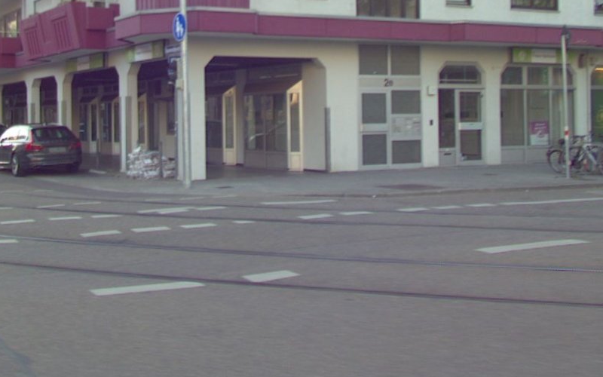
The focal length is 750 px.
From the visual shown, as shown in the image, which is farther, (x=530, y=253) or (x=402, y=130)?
(x=402, y=130)

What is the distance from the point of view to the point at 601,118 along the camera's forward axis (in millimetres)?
25053

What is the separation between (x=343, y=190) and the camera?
1541cm

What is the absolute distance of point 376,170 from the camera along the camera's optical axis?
814 inches

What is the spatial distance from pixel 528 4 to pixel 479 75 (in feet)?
14.3

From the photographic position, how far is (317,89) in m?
19.9

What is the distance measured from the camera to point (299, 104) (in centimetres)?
2220

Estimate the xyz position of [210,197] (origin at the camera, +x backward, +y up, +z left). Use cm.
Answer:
(-1472, -18, 178)

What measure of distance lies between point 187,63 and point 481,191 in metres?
6.50

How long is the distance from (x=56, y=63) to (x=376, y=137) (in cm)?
1110

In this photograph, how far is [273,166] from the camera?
21.1 meters

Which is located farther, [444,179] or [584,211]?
[444,179]

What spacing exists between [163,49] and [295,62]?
384 cm

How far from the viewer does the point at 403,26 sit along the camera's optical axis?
19.5 meters

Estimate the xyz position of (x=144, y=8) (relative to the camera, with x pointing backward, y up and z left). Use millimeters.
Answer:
(-17365, 4158, 3732)

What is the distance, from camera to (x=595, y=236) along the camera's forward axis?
33.4 ft

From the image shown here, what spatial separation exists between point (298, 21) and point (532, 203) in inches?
278

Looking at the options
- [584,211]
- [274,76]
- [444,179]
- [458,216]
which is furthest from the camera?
[274,76]

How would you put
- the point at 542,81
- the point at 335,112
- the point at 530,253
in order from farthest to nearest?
the point at 542,81
the point at 335,112
the point at 530,253

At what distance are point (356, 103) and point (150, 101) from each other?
32.9 feet

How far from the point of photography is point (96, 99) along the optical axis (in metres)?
31.2

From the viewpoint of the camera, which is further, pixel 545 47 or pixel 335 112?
pixel 545 47

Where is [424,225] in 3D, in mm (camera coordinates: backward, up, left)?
(-10852, -468, -1632)
